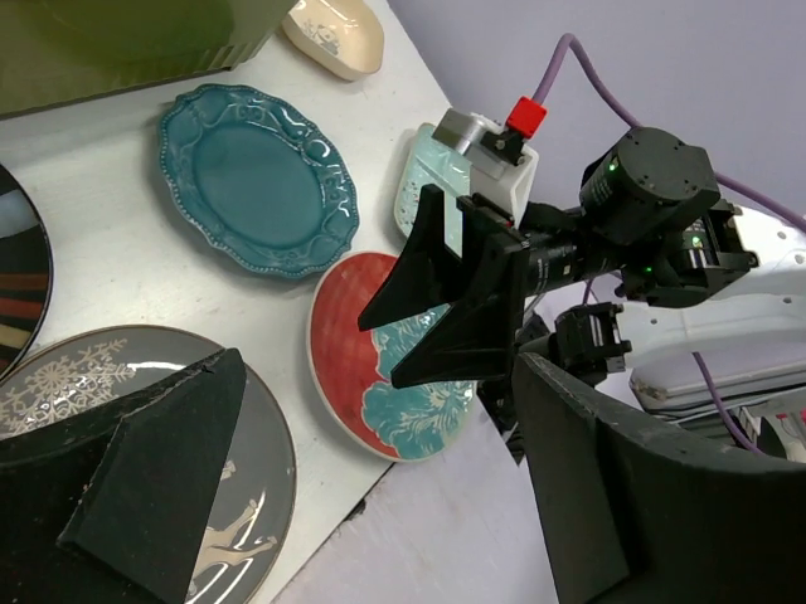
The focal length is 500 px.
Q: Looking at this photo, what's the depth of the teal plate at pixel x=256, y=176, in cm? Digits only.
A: 48
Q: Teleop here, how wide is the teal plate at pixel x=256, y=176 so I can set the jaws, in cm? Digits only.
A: 20
